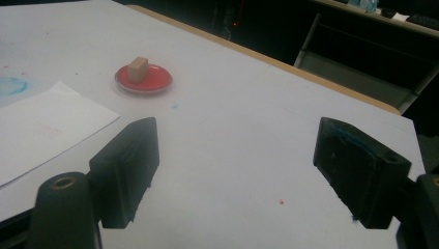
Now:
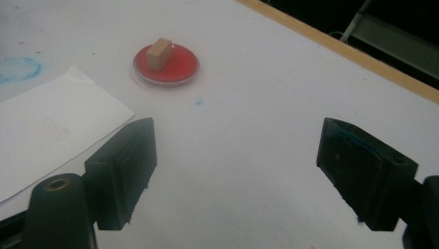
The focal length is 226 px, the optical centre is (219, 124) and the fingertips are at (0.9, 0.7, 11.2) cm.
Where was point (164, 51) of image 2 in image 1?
[143, 65]
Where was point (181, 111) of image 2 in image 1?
[160, 113]
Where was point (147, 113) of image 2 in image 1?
[131, 115]
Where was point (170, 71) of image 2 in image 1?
[147, 83]
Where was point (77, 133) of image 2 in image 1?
[67, 132]
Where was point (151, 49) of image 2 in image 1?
[132, 63]
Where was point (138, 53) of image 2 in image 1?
[118, 71]
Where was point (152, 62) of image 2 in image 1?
[133, 74]
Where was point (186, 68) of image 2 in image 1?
[162, 81]
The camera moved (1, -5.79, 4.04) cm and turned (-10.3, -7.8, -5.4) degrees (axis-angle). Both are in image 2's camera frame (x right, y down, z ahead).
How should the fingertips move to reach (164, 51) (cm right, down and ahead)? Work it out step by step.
Match in image 1: (143, 65)
Lens distortion: small
Without the rotation = (143, 65) rotated by (10.3, 7.8, 5.4) degrees = (180, 16)
Disparity in y = 16 − 51 = -35 px
Pixels from centre = 16 − 124 = -108 px
Depth = (focal length × move down − pixels from centre × move ahead) ÷ disparity = (226 × (-5.79) − (-108) × 4.04) ÷ (-35) = (-1308.54 − (-436.32)) ÷ (-35) = -872.22 ÷ (-35) = 24.9 cm
Right of the camera = (x − centre x) × depth ÷ focal length = (164 − 219) × 24.9 ÷ 226 = -6.1 cm
Down from the camera = (y − centre y) × depth ÷ focal length = (51 − 124) × 24.9 ÷ 226 = -8.0 cm
From the fingertips = (right, down, depth) − fingertips = (-6.1, -8.0, 24.9) − (0.9, 0.7, 11.2) = (-7.0, -8.7, 13.7) cm
Between the fingers? no
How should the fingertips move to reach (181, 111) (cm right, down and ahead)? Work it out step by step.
Match in image 1: (160, 113)
Lens distortion: small
Without the rotation = (160, 113) rotated by (10.3, 7.8, 5.4) degrees = (194, 68)
Disparity in y = 68 − 111 = -43 px
Pixels from centre = 68 − 124 = -56 px
Depth = (focal length × move down − pixels from centre × move ahead) ÷ disparity = (226 × (-5.79) − (-56) × 4.04) ÷ (-43) = (-1308.54 − (-226.24)) ÷ (-43) = -1082.3 ÷ (-43) = 25.2 cm
Right of the camera = (x − centre x) × depth ÷ focal length = (181 − 219) × 25.2 ÷ 226 = -4.2 cm
Down from the camera = (y − centre y) × depth ÷ focal length = (111 − 124) × 25.2 ÷ 226 = -1.4 cm
From the fingertips = (right, down, depth) − fingertips = (-4.2, -1.4, 25.2) − (0.9, 0.7, 11.2) = (-5.1, -2.1, 14.0) cm
Between the fingers? no
